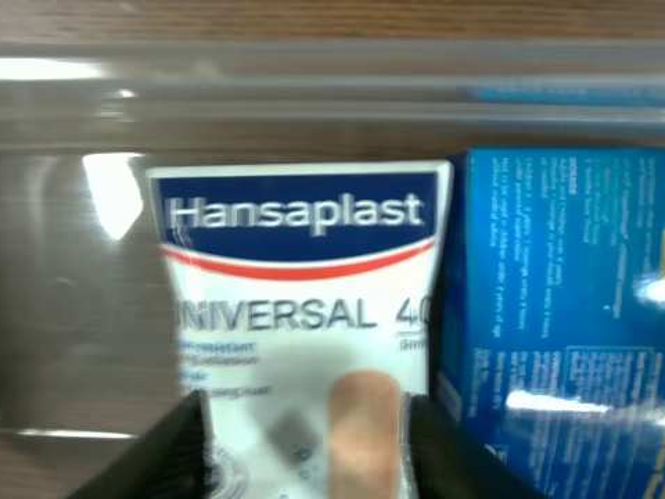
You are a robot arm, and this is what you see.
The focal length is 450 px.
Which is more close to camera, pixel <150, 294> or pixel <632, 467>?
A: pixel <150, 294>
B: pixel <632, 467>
B
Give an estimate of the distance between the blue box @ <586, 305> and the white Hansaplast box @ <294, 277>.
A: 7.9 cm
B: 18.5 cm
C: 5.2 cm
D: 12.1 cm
A
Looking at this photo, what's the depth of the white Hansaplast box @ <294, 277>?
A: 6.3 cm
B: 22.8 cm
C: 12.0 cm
C
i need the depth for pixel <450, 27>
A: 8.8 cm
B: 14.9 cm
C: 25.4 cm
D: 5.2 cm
B
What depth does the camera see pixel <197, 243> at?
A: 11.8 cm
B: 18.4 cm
A
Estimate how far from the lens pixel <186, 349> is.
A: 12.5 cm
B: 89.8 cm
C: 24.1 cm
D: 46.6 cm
A
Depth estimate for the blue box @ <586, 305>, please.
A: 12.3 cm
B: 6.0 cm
A
